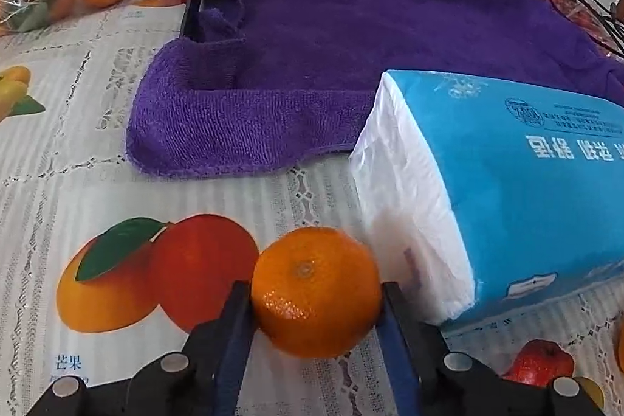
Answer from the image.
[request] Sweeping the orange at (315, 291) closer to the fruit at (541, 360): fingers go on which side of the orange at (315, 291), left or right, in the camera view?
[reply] left
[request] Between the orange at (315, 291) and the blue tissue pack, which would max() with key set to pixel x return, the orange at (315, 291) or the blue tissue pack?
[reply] the blue tissue pack
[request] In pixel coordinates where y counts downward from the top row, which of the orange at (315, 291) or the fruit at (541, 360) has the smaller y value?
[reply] the orange
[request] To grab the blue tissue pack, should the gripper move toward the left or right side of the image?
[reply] right
